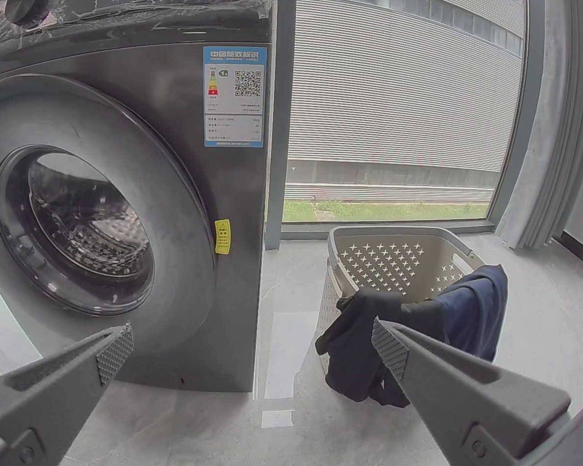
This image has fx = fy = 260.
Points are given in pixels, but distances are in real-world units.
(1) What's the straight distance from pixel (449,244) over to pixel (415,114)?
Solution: 74.2 cm
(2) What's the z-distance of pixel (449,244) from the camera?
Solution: 68.6 cm
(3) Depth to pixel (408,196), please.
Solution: 135.0 cm
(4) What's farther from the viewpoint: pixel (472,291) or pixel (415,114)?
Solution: Pixel (415,114)
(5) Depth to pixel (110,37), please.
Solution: 17.6 cm
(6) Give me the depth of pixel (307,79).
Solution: 94.2 cm
